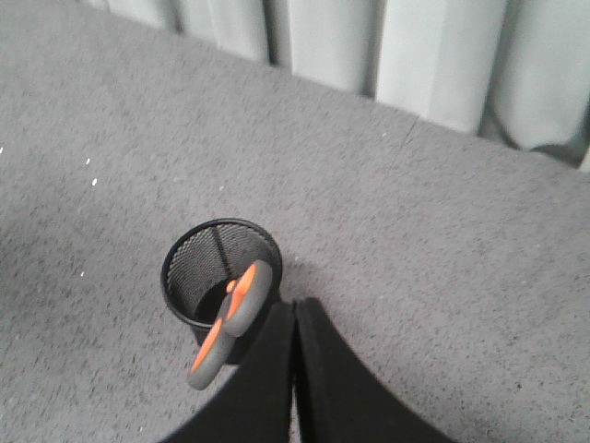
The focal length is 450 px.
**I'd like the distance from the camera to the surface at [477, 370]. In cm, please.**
37.6 cm

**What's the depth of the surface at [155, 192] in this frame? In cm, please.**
49.1 cm

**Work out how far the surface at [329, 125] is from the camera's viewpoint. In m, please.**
0.539 m

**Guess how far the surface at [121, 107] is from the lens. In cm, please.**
56.7 cm

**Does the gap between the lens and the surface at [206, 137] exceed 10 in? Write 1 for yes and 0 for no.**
1

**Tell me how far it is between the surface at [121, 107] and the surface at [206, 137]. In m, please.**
0.125 m

